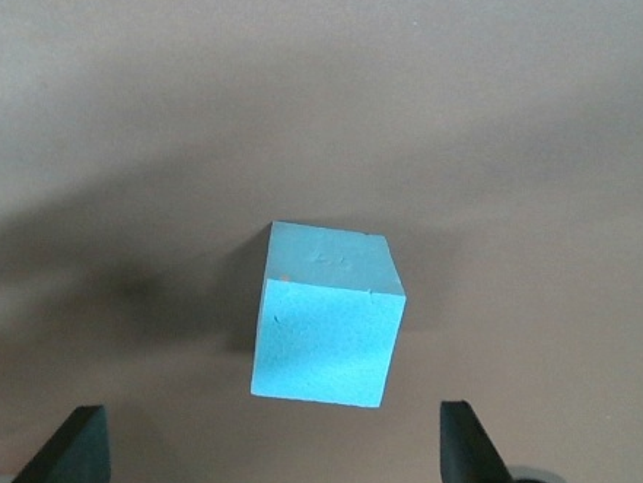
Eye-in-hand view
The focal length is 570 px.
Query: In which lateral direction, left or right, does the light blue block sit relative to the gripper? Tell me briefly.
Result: Should be right.
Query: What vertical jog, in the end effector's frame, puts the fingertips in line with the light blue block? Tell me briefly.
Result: You need 0.4 in up.
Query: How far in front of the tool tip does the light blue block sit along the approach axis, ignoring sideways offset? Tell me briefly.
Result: Looks like 2.9 in.
